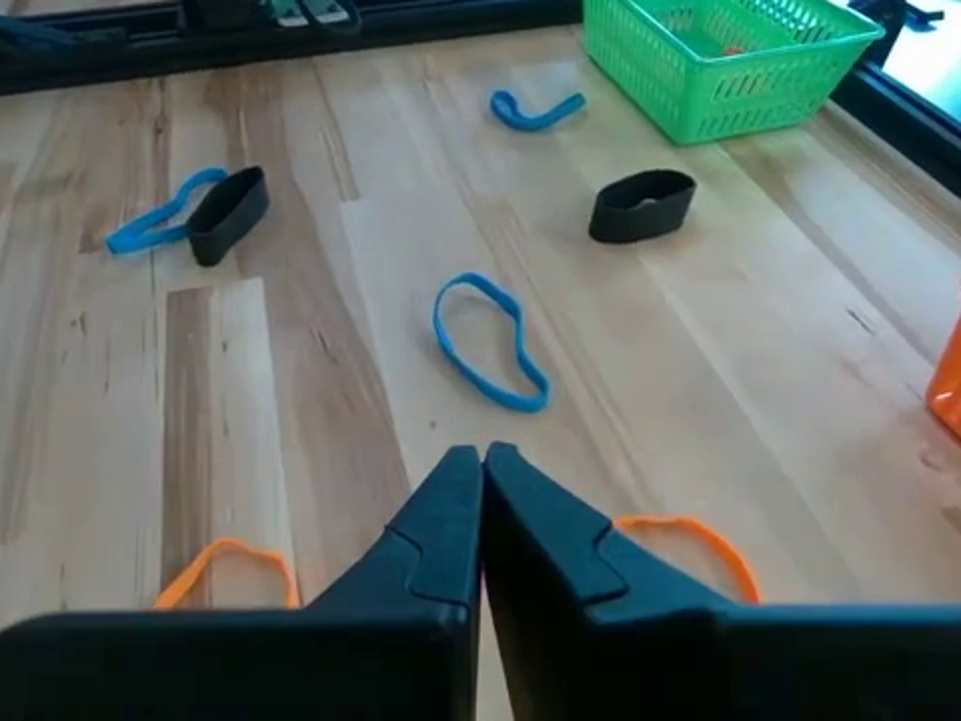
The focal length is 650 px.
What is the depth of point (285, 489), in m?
0.234
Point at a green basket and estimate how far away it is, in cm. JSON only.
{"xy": [729, 67], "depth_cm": 32.8}
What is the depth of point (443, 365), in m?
0.271
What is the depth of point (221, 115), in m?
0.403
